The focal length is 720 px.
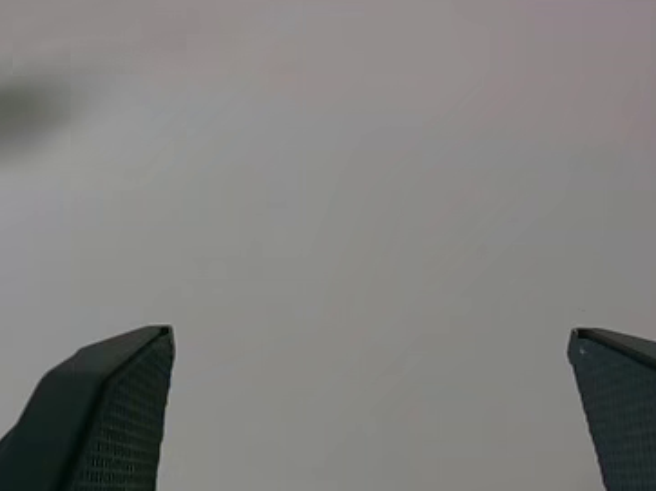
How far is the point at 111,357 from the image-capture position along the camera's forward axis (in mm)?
81

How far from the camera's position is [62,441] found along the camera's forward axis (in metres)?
0.065

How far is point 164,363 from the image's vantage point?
3.81 inches

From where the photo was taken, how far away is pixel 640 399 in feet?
0.277
